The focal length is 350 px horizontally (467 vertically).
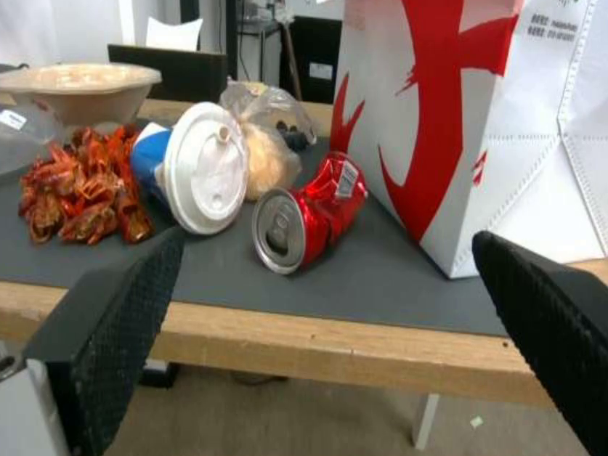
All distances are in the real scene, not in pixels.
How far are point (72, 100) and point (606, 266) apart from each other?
2.057 feet

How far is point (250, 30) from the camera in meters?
1.765

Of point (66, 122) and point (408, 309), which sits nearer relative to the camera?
point (408, 309)

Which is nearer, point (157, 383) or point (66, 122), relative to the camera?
point (66, 122)

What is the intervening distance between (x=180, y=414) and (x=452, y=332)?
1052mm

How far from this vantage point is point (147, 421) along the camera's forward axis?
1081 mm

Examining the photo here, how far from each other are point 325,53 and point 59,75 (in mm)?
2388

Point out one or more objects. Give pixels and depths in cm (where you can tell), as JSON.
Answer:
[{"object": "takeout bag", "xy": [500, 99], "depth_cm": 26.0}, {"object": "crushed red can", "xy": [308, 213], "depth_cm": 27.8}, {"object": "beige bowl", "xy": [74, 87]}, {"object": "white lid", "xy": [195, 168], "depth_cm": 29.4}, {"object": "knotted clear bag", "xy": [266, 139]}]

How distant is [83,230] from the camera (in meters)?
0.300

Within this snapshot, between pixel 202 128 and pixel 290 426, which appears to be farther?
pixel 290 426

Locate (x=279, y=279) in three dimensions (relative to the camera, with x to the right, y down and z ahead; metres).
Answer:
(-0.021, 0.032, 0.293)

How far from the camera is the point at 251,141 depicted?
389 millimetres

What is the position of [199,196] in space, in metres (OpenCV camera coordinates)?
(-0.090, -0.020, 0.301)

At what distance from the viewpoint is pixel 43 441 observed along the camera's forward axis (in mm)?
61

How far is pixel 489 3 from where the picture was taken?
254mm

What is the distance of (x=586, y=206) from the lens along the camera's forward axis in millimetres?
338

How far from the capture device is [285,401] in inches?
45.98

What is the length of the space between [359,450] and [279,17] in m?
2.133
